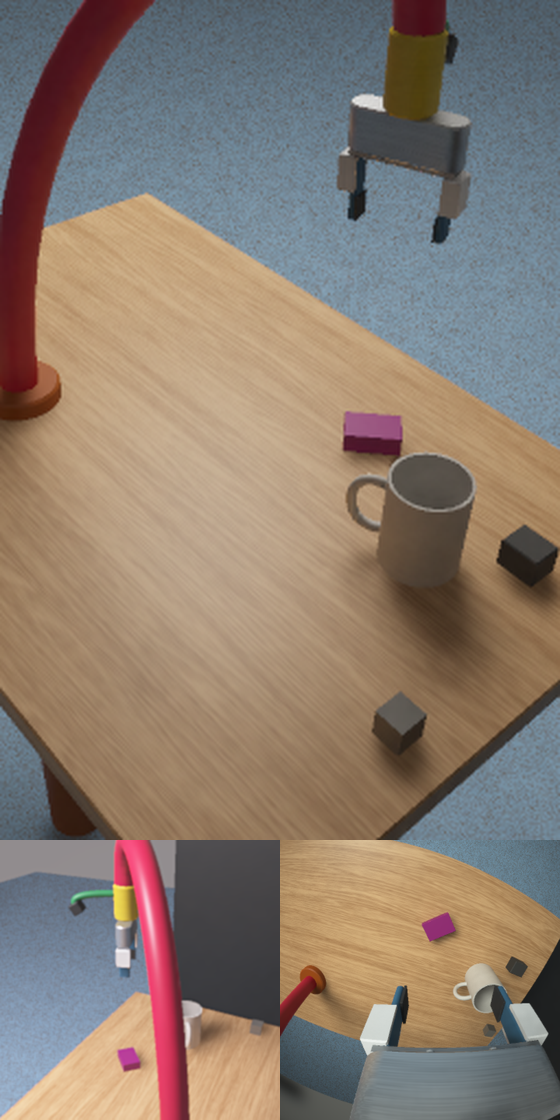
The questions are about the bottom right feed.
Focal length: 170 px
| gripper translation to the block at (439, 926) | Left 0.2 inches, up 0.2 inches and forward 9.3 inches. |
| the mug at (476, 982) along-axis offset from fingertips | 7.4 inches. |
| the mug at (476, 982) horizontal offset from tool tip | Right 3.0 inches. |
